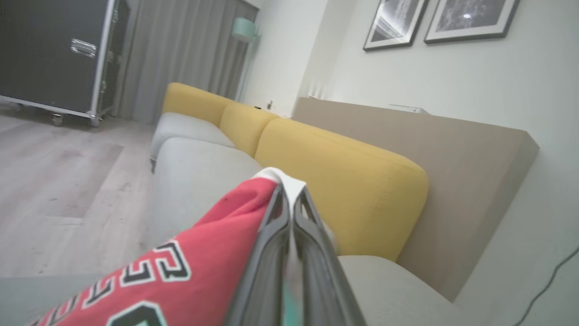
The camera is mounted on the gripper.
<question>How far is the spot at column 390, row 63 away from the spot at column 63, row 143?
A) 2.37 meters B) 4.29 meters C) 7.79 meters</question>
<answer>A</answer>
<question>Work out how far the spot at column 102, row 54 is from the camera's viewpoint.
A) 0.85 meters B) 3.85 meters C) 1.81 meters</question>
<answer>C</answer>
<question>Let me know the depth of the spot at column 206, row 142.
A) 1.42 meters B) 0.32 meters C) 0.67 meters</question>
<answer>A</answer>
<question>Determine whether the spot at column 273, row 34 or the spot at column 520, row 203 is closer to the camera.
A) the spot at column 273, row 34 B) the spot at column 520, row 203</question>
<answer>B</answer>
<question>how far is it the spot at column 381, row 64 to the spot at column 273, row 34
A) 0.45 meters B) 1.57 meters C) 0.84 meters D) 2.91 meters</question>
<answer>B</answer>
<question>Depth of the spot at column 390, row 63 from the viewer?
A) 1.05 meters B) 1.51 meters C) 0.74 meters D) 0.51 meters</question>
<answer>B</answer>
